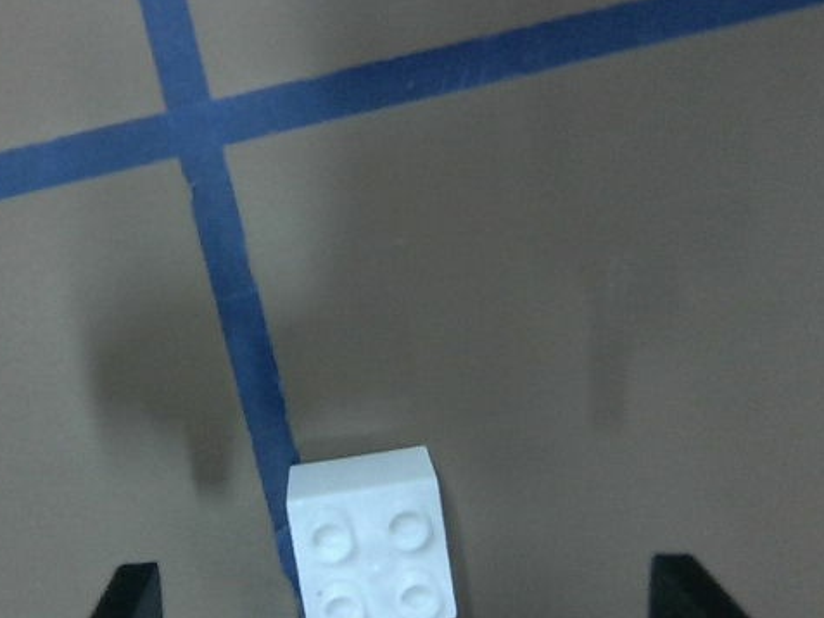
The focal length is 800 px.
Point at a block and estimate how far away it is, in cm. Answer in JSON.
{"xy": [365, 520], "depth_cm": 16.8}
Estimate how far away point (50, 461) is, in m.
0.185
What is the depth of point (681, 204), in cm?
17.6
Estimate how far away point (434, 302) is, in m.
0.179
